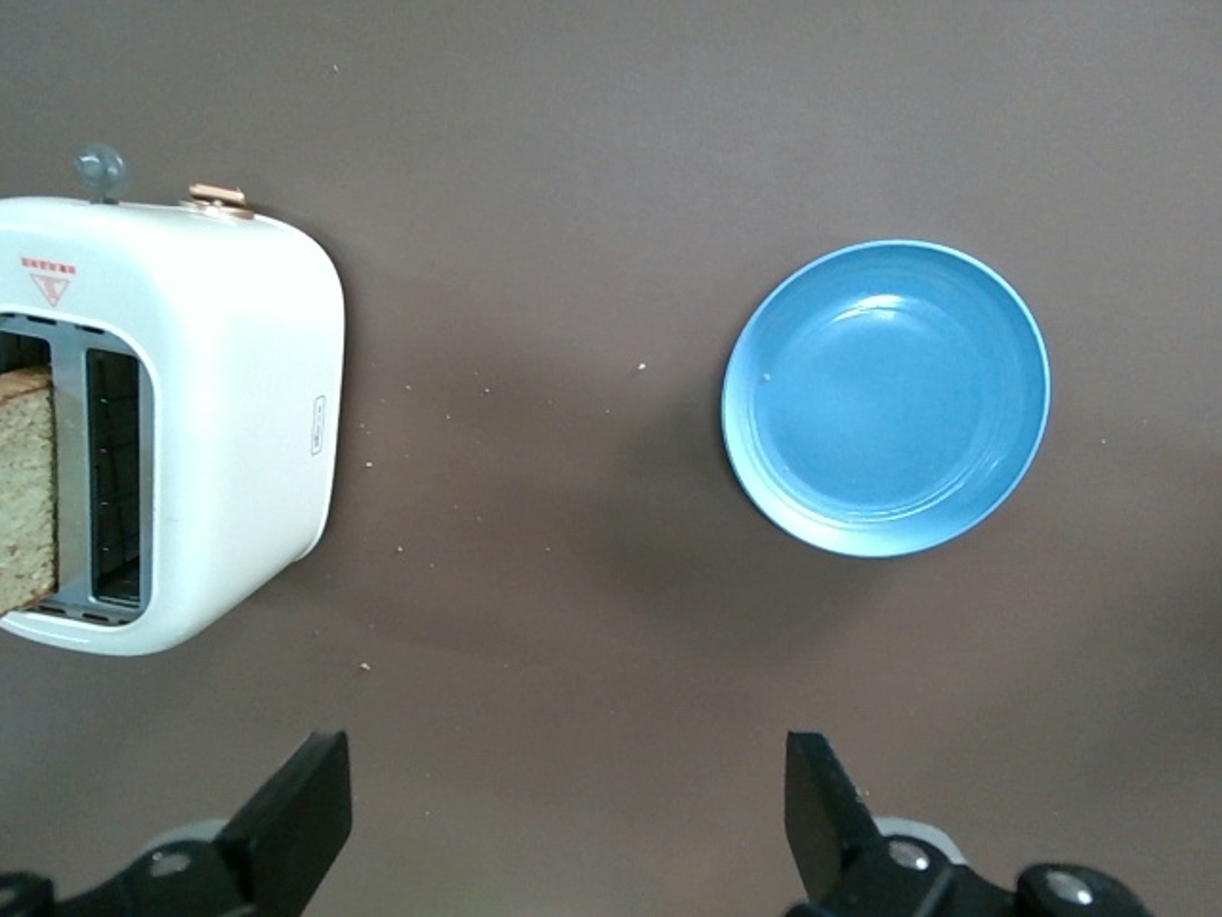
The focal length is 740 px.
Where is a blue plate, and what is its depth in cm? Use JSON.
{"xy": [884, 400], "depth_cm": 47.3}
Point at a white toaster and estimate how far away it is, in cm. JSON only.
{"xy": [184, 323], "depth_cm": 32.8}
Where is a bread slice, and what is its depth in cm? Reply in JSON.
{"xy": [27, 415], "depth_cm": 33.1}
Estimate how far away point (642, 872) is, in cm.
59.0
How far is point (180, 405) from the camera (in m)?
0.336
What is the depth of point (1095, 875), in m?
0.096
